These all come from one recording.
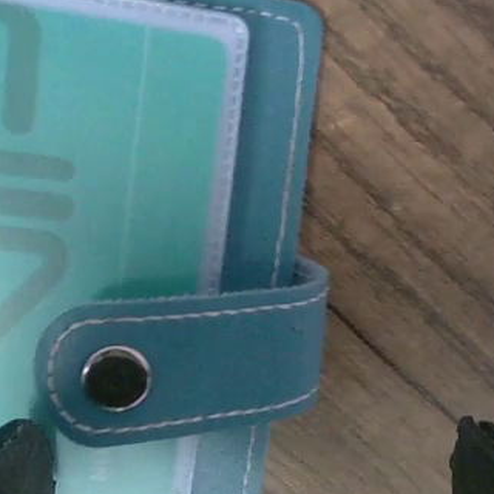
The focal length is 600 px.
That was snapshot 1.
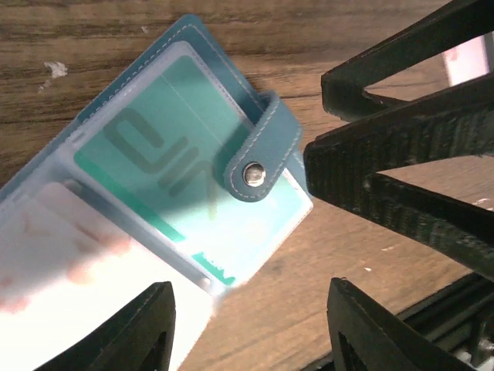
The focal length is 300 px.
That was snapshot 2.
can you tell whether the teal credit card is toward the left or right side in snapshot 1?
left

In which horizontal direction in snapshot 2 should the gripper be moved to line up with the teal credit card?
left

